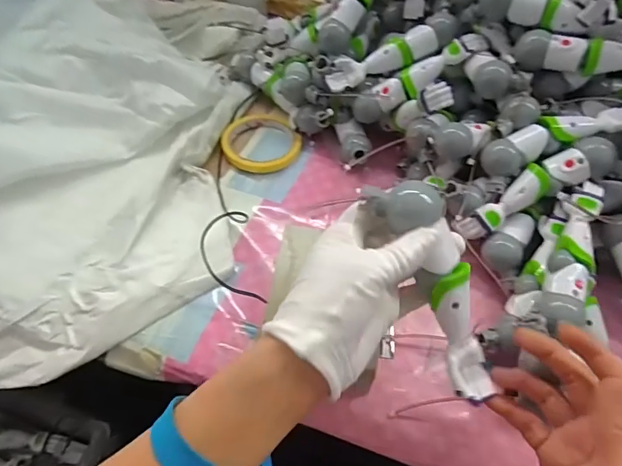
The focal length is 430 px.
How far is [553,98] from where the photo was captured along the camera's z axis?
1.372 ft

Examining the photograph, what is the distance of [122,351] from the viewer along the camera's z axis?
1.297 feet

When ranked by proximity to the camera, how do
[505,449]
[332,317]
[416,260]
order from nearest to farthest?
[332,317] < [416,260] < [505,449]

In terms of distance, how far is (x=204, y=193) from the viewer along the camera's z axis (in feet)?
1.559

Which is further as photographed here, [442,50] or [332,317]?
[442,50]

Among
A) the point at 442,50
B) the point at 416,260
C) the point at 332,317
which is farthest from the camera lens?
the point at 442,50

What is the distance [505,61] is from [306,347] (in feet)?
1.200

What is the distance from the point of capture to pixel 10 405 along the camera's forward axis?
634 mm

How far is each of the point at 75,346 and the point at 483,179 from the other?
41.9cm

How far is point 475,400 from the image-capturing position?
0.283 m

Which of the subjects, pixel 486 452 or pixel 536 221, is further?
pixel 536 221

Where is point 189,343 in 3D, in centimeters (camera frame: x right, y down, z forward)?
(-10.9, 9.9, 39.1)

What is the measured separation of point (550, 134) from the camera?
0.394 meters

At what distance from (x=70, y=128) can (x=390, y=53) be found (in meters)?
0.383

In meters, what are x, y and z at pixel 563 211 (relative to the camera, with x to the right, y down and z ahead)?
(0.232, -0.020, 0.389)

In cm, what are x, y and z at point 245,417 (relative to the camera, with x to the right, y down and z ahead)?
(-3.5, 9.9, 23.3)

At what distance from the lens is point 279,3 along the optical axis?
0.724 meters

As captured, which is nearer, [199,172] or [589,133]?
[589,133]

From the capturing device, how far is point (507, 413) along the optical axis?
29.5cm

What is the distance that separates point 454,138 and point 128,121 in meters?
0.391

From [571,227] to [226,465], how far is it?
0.328 metres

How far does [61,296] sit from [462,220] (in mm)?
393

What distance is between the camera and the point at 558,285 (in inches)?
13.51
